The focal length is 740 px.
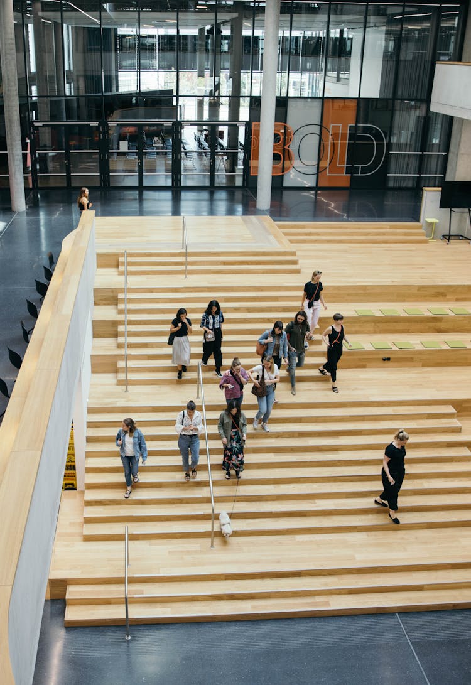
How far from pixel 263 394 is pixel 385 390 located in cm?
265

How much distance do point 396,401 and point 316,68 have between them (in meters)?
12.6

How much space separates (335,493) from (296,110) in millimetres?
13947

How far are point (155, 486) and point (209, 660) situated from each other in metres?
2.73

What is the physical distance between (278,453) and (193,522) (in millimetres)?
1743

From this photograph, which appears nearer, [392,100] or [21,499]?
[21,499]

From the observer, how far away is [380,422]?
11.7 meters

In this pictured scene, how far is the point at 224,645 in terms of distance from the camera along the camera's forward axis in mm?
8656

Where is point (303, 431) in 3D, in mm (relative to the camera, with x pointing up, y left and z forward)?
(-1358, -1037, 11281)

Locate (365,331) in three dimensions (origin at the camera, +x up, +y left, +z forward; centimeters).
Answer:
(20, -238, 1362)

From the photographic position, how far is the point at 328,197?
21.0m

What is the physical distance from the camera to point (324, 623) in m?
9.09

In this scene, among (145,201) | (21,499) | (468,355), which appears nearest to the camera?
(21,499)

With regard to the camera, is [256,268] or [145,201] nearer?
[256,268]

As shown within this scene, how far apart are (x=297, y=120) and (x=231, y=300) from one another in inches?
383

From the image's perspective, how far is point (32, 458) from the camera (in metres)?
6.32

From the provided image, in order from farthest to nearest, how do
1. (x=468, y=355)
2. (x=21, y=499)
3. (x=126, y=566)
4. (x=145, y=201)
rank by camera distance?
(x=145, y=201)
(x=468, y=355)
(x=126, y=566)
(x=21, y=499)

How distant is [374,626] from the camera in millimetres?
9078

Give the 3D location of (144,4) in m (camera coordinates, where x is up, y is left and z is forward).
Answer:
(9.20, 2.49, 20.19)

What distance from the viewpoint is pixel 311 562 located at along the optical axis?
31.6 feet

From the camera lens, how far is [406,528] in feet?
33.7

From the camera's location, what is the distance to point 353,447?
11.2 m

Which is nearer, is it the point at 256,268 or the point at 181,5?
the point at 256,268
